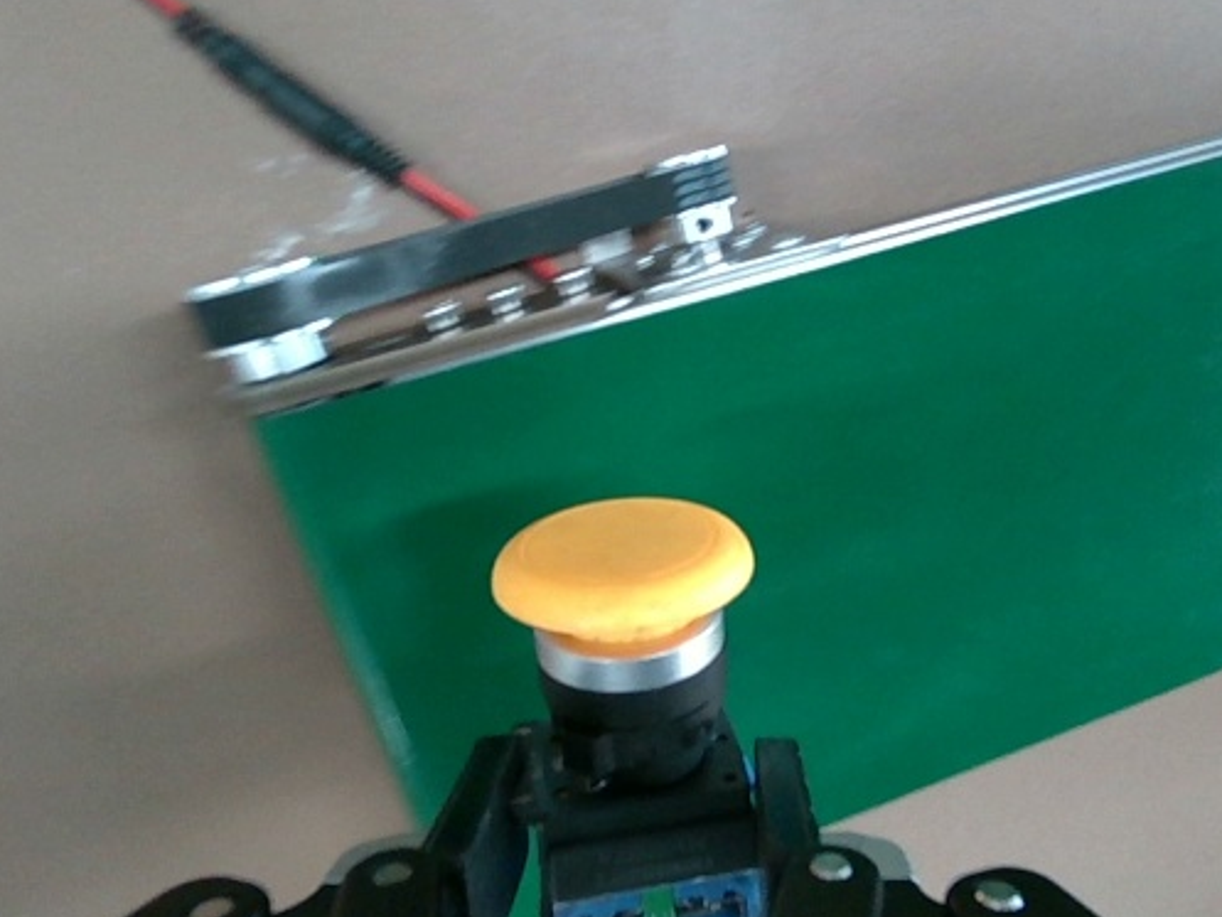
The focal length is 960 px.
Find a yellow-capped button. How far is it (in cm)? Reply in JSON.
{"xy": [618, 574], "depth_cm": 14.0}
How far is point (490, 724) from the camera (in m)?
0.224
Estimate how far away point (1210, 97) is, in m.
0.307
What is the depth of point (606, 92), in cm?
25.6
